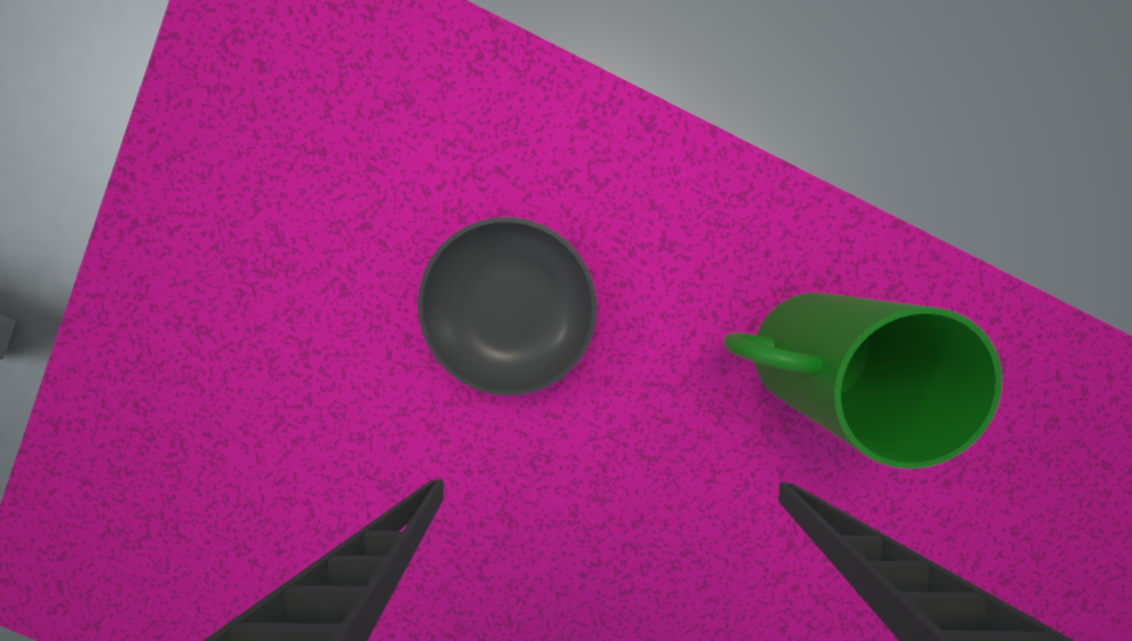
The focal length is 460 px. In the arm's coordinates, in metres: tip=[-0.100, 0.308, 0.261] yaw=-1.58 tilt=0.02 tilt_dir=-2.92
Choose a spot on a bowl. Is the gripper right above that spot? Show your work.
Bowl: pixel (506, 306)
Going straight down, the gripper lands at: (584, 345)
Offset right in the image ≈ -0.051 m
Offset up in the image ≈ 0.027 m
Image right, in the arm's axes = (cos(yaw), sin(yaw)) = (cos(-1.58), sin(-1.58)) = (-0.009, -1.000)
Image up, in the arm's axes = (-sin(yaw), cos(yaw)) = (1.000, -0.009)
Move = offset right × image right + offset up × image up = -0.051 × (-0.009, -1.000) + 0.027 × (1.000, -0.009) = (0.027, 0.051) m
Goal = tip + move = (-0.100, 0.308) + (0.027, 0.051) = (-0.073, 0.359) m
Length of the move = √(0.027² + 0.051²) = 0.058 m
Lined up (within 0.02 m)? 0.058 ≥ 0.02, so no
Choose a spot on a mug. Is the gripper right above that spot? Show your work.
Mug: pixel (888, 382)
Going straight down, the gripper lands at: (584, 345)
Offset right in the image ≈ 0.184 m
Offset up in the image ≈ -0.018 m
Image right, in the arm's axes = (cos(yaw), sin(yaw)) = (cos(-1.58), sin(-1.58)) = (-0.009, -1.000)
Image up, in the arm's axes = (-sin(yaw), cos(yaw)) = (1.000, -0.009)
Move = offset right × image right + offset up × image up = 0.184 × (-0.009, -1.000) + (-0.018) × (1.000, -0.009) = (-0.020, -0.184) m
Goal = tip + move = (-0.100, 0.308) + (-0.020, -0.184) = (-0.120, 0.124) m
Length of the move = √((-0.020)² + (-0.184)²) = 0.185 m
Lined up (within 0.02 m)? 0.185 ≥ 0.02, so no
